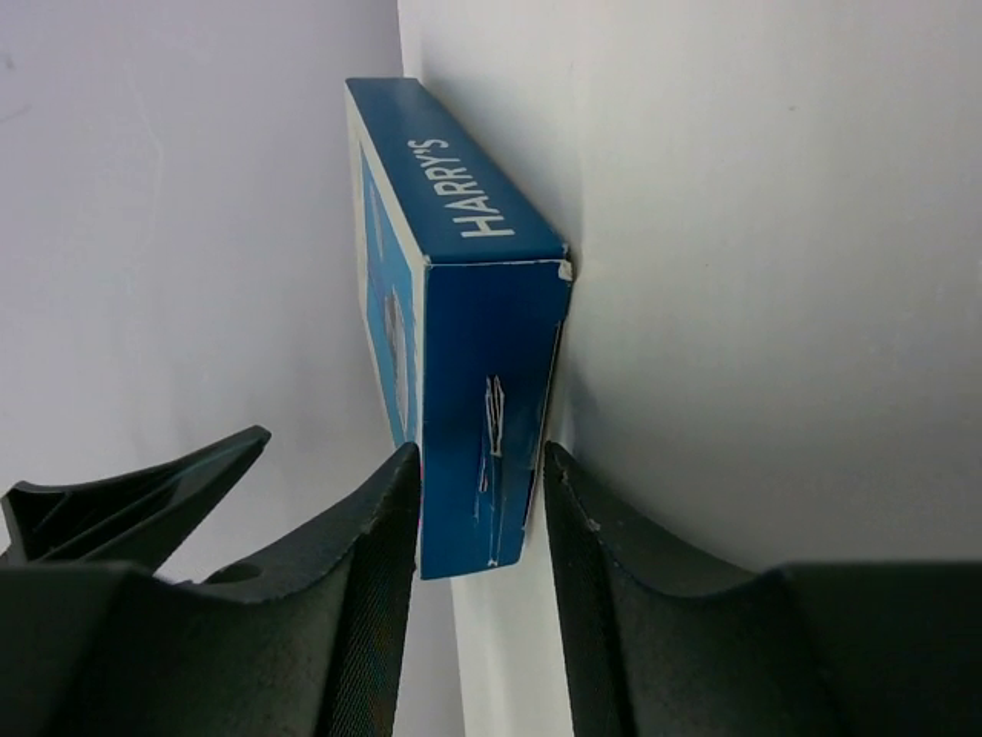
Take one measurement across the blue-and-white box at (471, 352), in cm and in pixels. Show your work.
Physical span ≈ 14.8 cm
Opposite edges: (454, 119), (487, 568)
Span in the image = √((487 - 454)² + (568 - 119)²) = 450 px
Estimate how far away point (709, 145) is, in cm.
8.2
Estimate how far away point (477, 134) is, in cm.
19.4
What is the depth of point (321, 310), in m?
0.397
